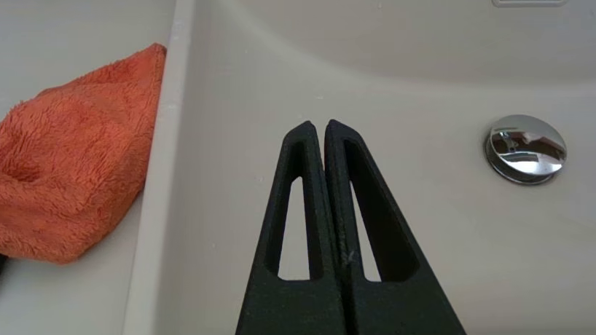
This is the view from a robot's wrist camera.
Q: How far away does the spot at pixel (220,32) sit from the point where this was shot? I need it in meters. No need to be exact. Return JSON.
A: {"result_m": 0.43}
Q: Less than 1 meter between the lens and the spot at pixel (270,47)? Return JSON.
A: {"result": true}
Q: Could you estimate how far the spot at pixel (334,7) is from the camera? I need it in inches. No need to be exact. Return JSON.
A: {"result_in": 19}
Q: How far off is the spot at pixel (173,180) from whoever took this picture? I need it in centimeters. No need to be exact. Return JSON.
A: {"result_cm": 29}
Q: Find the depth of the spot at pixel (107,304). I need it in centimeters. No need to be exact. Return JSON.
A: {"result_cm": 33}
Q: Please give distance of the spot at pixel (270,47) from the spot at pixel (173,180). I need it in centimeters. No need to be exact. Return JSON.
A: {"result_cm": 24}
